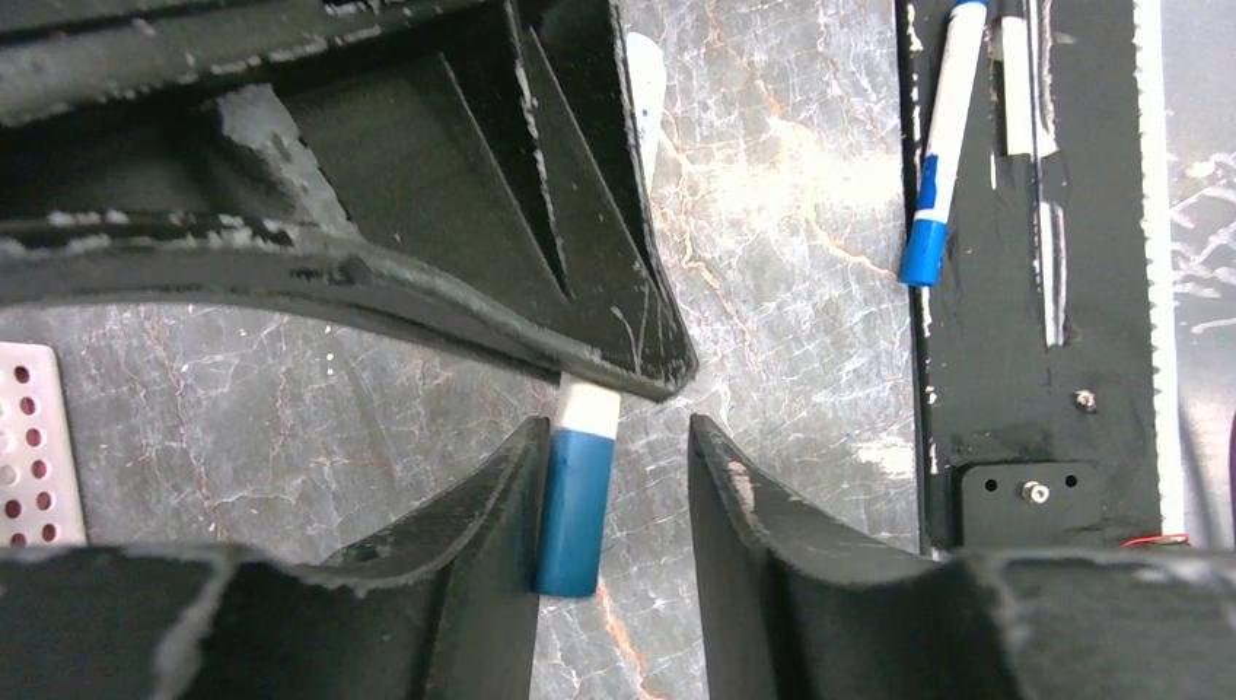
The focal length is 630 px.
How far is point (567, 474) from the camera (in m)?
0.118
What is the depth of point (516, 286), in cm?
9.9
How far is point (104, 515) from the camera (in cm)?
30.7
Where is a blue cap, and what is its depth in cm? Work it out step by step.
Pixel: (929, 232)
Edges: (917, 287), (930, 221)
Apparent size = √((930 - 917)² + (287 - 221)²) = 67 px
True size ≈ 3.2 cm
Depth = focal length × true size / apparent size = 630 × 3.2 / 67 = 30.1 cm
